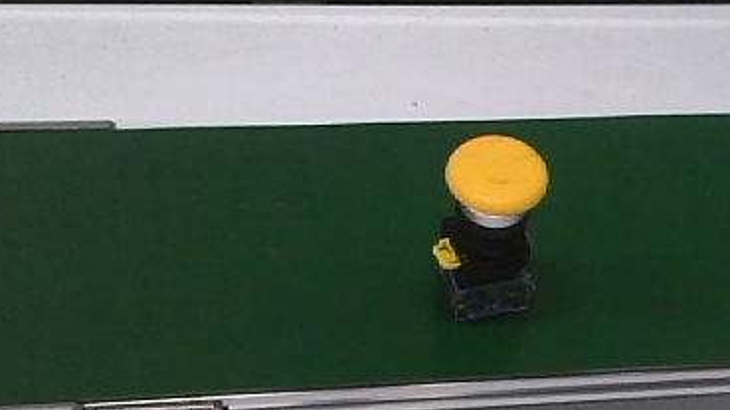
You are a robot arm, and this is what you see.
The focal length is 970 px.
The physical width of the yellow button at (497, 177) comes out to 3.8 cm.
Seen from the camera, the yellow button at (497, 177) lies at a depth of 35.9 cm.
